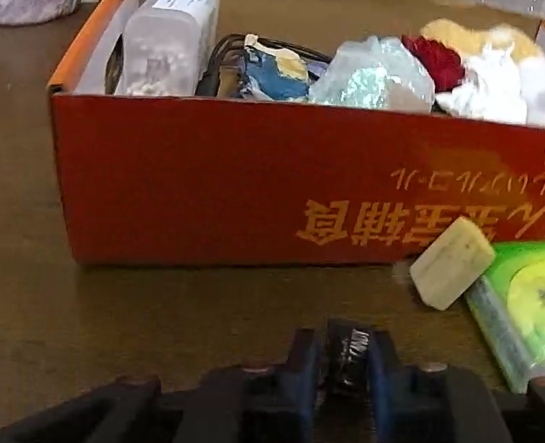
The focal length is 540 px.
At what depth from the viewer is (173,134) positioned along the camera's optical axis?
0.554 ft

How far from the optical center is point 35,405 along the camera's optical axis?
15.0 centimetres

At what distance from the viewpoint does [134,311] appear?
188mm

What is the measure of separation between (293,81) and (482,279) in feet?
0.579

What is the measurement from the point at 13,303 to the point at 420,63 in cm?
23.4

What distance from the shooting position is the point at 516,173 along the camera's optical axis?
19.2 cm

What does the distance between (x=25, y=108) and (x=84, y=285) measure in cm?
16.4

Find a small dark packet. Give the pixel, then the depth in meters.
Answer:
(350, 356), 0.144 meters

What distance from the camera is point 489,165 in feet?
0.619

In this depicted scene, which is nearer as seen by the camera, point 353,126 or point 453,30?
point 353,126

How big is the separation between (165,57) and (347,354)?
0.201 m

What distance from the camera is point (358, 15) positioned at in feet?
1.208

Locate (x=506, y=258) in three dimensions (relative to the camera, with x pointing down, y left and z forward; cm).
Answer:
(1.5, -9.1, 19.7)

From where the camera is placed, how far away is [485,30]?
37.9cm

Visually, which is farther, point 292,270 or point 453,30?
point 453,30

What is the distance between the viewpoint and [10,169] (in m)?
0.251

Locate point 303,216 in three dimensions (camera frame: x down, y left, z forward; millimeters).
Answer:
(-2, -11, 195)

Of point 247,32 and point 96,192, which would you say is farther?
point 247,32
